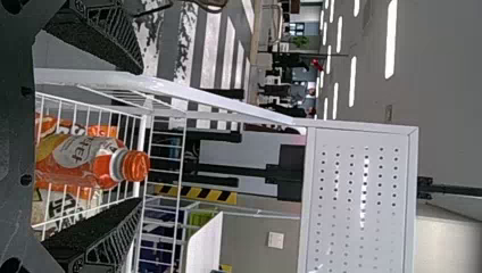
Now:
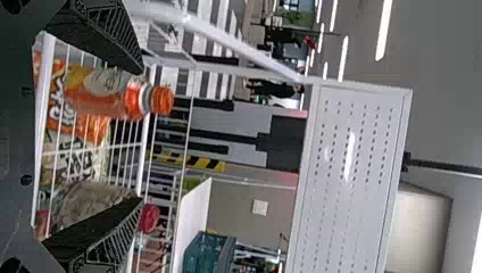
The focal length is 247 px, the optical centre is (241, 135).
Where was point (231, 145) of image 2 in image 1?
[240, 177]
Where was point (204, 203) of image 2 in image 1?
[215, 239]
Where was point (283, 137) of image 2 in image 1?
[293, 166]
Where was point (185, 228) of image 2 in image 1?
[196, 266]
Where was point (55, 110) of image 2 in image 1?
hidden
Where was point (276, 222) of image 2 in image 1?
[294, 256]
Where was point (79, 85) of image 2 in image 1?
[48, 157]
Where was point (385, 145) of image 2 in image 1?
[395, 189]
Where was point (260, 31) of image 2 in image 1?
[268, 57]
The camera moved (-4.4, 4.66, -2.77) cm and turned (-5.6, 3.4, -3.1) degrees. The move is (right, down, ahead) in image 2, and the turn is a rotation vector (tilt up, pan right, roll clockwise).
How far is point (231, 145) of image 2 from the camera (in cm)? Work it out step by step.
Same point in image 1: (240, 177)
Lens distortion: small
With the camera's turn undone = (240, 177) rotated by (5.6, -3.4, 3.1) degrees = (224, 152)
Parallax in x = 224 − 231 = -7 px, too small to triangulate
Depth ≈ 225.4 cm
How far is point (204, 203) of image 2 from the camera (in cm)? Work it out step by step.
Same point in image 1: (215, 239)
Lens distortion: small
With the camera's turn undone = (215, 239) rotated by (5.6, -3.4, 3.1) degrees = (196, 210)
Parallax in x = 196 − 204 = -8 px, too small to triangulate
Depth ≈ 165.4 cm
